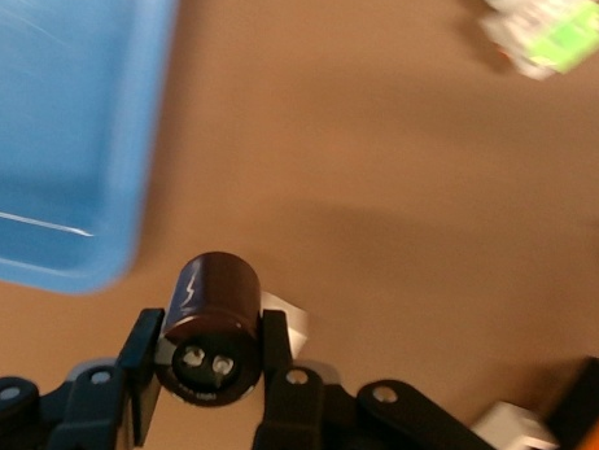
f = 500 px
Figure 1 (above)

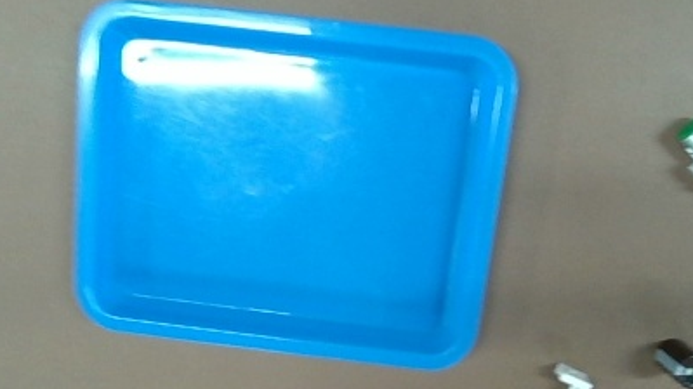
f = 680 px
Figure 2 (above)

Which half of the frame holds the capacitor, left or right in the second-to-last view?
left

